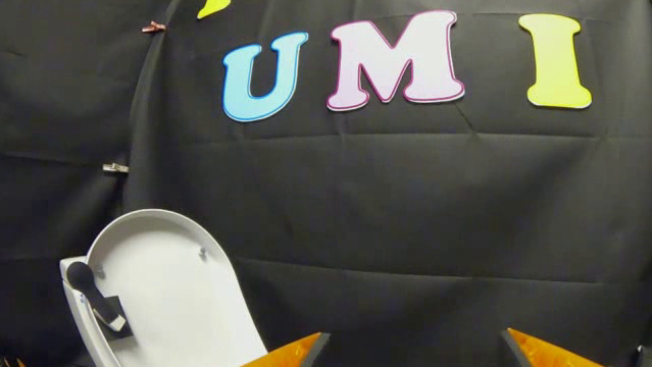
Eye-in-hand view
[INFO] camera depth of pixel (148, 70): 129.4 cm
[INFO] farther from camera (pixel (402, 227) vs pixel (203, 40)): Pixel (203, 40)
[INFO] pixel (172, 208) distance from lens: 115.2 cm
